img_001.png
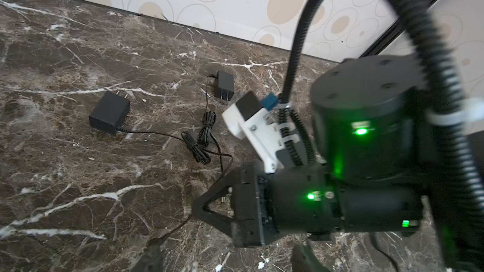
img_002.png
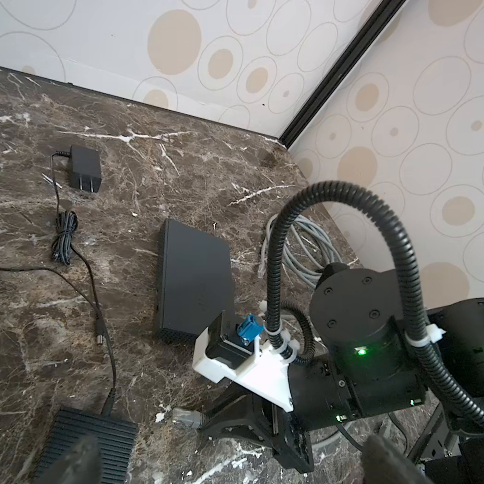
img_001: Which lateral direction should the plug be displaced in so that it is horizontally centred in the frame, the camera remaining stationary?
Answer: right
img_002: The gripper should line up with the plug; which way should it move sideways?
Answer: left
